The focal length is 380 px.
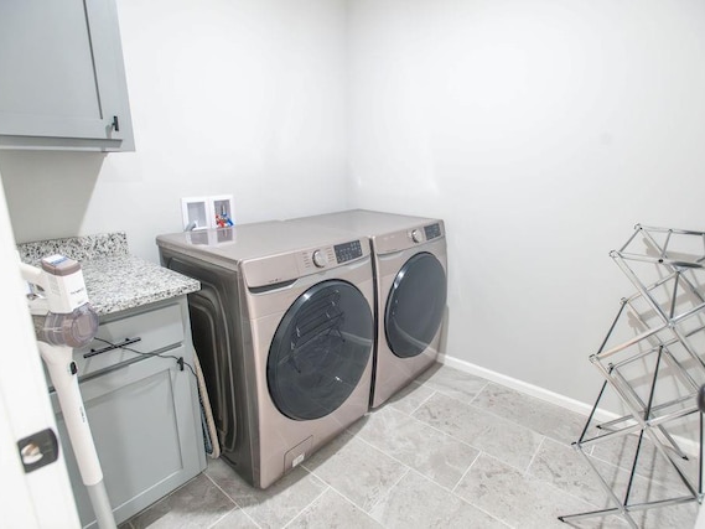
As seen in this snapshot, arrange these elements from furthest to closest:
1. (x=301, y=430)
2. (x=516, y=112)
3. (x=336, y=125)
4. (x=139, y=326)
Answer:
(x=336, y=125) > (x=516, y=112) > (x=301, y=430) > (x=139, y=326)

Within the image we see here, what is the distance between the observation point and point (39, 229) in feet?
4.76

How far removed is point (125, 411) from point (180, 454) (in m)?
0.30

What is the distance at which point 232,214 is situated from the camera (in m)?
2.02

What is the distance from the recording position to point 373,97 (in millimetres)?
2375

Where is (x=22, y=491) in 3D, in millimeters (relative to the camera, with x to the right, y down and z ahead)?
(-404, 278, 471)

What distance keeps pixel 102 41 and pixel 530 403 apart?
95.6 inches

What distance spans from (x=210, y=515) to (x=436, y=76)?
90.6 inches

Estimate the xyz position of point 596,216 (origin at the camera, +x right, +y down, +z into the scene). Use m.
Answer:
(1.12, -0.22, 1.70)

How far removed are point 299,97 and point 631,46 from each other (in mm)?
1623

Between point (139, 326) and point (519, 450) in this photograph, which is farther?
point (519, 450)

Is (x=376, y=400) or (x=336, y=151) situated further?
(x=336, y=151)

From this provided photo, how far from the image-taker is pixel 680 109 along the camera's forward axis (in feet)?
4.76

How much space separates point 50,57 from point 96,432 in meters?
1.13

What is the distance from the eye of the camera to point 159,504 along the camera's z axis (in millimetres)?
1446

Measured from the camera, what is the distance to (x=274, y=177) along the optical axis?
7.20ft

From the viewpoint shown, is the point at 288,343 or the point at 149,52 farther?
the point at 149,52

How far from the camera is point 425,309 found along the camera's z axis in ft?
6.69

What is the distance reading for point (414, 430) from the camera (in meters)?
1.84

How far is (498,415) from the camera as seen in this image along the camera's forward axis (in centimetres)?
193

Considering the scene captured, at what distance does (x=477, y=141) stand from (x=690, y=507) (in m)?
1.80

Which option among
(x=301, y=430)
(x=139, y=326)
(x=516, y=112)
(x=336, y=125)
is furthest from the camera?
(x=336, y=125)

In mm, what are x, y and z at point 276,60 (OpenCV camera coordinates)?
(-414, -1125, 2082)
